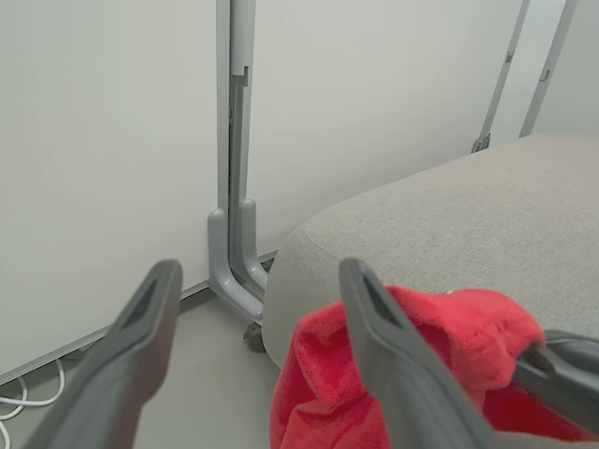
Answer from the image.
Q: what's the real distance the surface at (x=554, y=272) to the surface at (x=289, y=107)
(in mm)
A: Around 553 mm, point to point.
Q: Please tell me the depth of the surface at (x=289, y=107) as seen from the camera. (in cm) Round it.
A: 84 cm from the camera.
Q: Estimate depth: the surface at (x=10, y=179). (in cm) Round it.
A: Somewhere near 53 cm.
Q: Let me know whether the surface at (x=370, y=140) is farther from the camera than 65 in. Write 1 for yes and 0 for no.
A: 0
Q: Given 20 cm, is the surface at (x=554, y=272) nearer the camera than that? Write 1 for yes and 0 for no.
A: 0
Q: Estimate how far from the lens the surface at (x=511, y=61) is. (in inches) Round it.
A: Maybe 56 in.
